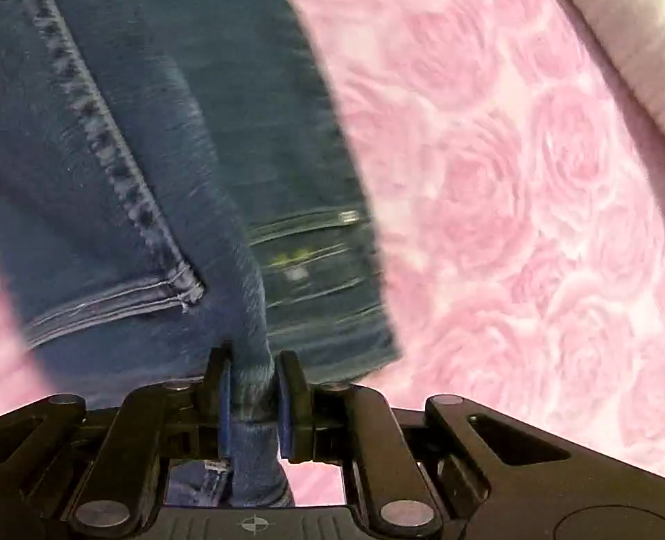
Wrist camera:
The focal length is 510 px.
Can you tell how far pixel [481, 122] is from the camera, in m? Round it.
I'd estimate 0.41 metres.

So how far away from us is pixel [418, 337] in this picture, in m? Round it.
It's 0.37 metres away.

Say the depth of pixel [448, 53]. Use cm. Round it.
Roughly 41 centimetres.

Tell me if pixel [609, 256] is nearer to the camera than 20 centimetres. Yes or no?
no

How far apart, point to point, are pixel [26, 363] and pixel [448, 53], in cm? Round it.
About 40 centimetres.

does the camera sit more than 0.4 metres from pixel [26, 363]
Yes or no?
no

